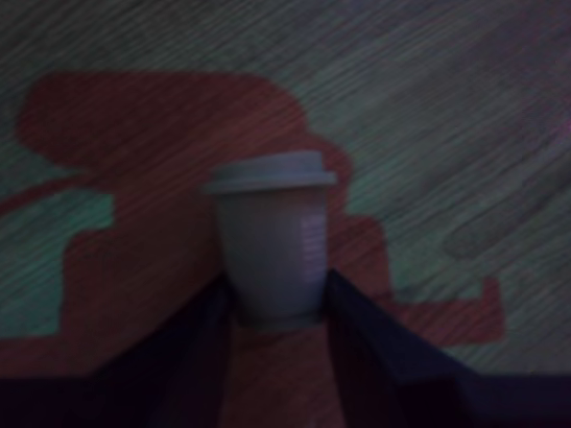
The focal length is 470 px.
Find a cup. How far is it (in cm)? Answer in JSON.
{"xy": [271, 195], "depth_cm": 10.5}
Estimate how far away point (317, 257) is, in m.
0.11
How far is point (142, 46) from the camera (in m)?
0.16
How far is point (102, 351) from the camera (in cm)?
13.9
